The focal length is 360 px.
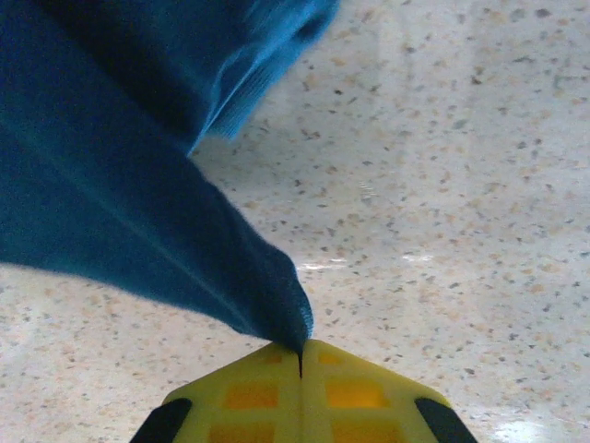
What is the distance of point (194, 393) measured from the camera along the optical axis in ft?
0.215

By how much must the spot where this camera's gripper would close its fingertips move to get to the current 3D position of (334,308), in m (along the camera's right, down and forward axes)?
(0.013, -0.002, 0.049)

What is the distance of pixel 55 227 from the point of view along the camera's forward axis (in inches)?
5.08

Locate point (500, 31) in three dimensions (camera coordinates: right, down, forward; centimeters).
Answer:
(5.7, -5.4, 10.0)

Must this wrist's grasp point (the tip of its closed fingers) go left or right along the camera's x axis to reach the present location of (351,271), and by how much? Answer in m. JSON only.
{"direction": "right", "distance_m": 0.019}

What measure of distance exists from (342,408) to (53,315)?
0.148 metres

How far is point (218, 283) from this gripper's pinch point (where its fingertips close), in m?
0.036

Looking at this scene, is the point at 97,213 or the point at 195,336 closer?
the point at 97,213

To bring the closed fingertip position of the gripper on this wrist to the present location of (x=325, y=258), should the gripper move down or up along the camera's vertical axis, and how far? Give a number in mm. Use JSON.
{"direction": "up", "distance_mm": 22}

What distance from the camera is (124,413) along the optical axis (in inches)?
7.00

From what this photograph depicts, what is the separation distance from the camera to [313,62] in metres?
0.107

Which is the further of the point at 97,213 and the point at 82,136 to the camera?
the point at 97,213

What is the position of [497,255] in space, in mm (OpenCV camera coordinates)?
(71, 11, 127)

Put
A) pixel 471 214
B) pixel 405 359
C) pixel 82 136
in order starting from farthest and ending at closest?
pixel 405 359 → pixel 471 214 → pixel 82 136

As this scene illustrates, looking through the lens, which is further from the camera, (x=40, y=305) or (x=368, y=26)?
(x=40, y=305)

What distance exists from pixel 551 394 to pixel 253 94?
0.169m

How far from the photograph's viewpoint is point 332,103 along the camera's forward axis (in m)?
0.111

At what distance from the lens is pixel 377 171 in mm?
119

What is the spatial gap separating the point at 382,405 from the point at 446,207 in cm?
7.7

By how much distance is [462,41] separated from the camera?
0.102 m

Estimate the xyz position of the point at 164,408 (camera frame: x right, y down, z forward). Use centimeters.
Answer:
(-2.3, 3.1, 6.2)

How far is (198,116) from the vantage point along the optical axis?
10.9cm

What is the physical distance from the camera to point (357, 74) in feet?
0.352

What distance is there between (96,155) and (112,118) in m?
0.012

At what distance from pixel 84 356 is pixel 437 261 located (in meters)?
0.160

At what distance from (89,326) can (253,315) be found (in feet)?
0.305

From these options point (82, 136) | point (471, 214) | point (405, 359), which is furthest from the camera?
point (405, 359)
